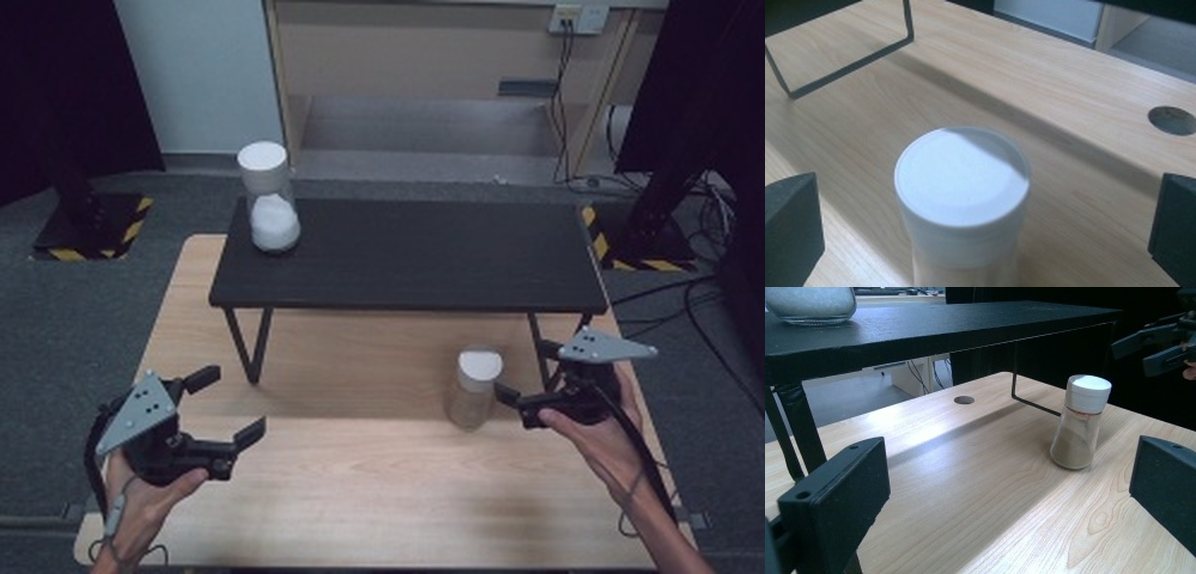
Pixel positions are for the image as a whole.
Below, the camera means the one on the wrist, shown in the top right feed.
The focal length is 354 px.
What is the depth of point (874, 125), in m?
0.504
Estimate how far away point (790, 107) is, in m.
0.545
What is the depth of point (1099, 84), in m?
0.561
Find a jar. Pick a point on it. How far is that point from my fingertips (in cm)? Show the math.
Where the fingertips would meet: pixel (981, 183), depth ≈ 11.2 cm
Jar: pixel (963, 235), depth ≈ 18.3 cm
Forward = object depth - fingertip depth = 18.3 - 11.2 = 7.1 cm
Right of the fingertips ≈ -0.4 cm
Down from the fingertips ≈ 3.2 cm
Straight-line distance = sqrt(forward^2 + right^2 + down^2) = sqrt(7.1^2 + (-0.4)^2 + 3.2^2) = 7.8 cm
